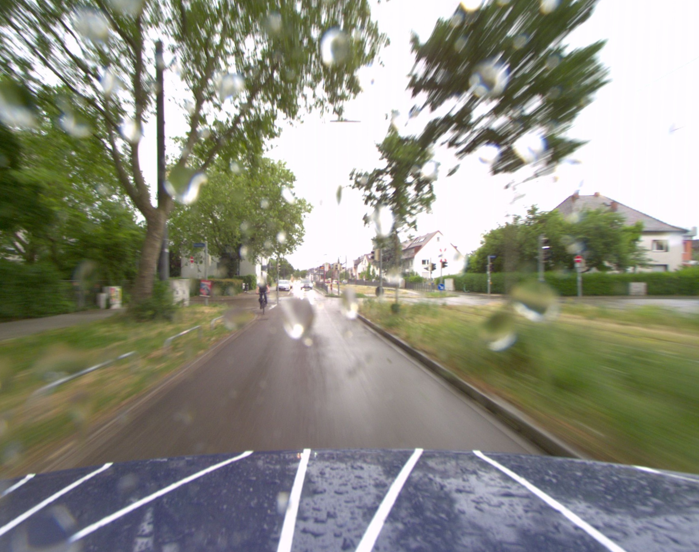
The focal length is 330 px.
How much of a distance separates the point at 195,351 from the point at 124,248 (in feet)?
35.4

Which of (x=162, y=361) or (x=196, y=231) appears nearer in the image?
(x=162, y=361)

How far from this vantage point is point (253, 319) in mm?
14279

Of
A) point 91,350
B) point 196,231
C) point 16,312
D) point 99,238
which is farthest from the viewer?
point 196,231

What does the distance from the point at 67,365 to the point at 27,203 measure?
256 inches

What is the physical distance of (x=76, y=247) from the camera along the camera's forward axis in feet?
45.2

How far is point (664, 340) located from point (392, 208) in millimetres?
7885

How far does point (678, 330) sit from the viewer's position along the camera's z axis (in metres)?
11.0

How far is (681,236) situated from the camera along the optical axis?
43939 mm

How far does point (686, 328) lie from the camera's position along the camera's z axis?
11.2 metres

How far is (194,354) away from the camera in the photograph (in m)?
6.95

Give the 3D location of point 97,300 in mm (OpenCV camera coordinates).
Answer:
(-11283, 1077, 13318)

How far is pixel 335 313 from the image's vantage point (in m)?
15.4

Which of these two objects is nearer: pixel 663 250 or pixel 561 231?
pixel 561 231

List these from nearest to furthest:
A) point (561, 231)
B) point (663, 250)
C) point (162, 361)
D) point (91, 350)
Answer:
point (162, 361) → point (91, 350) → point (561, 231) → point (663, 250)

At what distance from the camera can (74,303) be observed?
39.5 ft

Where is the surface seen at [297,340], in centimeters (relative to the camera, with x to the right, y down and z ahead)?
(-156, 182, 923)

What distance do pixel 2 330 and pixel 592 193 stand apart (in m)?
59.2

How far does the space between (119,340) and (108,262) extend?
8521mm

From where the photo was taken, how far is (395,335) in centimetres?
871

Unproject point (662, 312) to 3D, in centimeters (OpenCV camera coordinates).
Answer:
(1099, 133, 1344)

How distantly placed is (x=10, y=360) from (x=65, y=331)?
129 inches

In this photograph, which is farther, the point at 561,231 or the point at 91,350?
the point at 561,231
